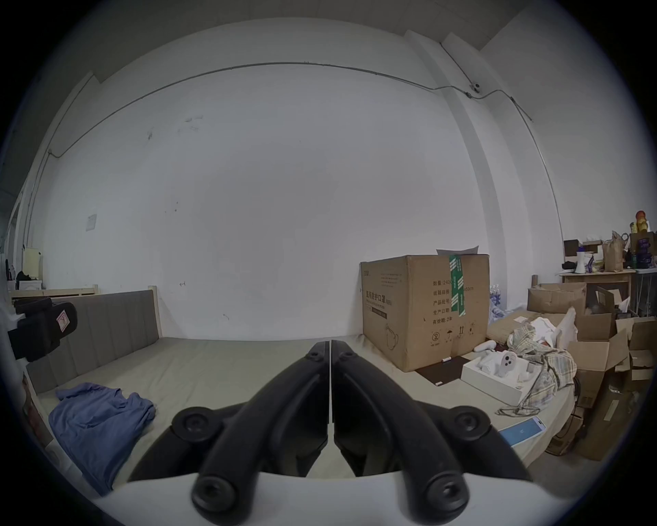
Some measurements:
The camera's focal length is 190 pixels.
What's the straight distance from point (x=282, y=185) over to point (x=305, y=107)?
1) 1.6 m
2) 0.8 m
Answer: 2
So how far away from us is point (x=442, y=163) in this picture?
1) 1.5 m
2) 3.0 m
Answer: 1
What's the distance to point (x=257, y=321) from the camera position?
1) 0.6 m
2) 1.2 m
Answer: 2
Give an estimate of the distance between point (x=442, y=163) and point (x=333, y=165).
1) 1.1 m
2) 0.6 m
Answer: 1
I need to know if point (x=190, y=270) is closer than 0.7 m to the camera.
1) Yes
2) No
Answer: 2
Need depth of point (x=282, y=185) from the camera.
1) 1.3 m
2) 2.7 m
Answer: 1
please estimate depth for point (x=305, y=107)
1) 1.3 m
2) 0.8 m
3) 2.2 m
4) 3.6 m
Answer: 1
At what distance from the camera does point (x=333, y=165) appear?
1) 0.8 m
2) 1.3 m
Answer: 2
